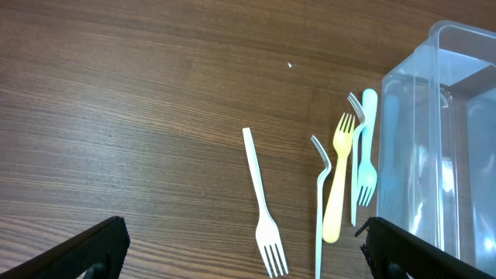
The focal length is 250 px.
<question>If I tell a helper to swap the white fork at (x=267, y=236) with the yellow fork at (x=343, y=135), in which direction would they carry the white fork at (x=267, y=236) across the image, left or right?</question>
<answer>Right.</answer>
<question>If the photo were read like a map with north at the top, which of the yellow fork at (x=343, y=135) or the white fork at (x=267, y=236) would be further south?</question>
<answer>The white fork.</answer>
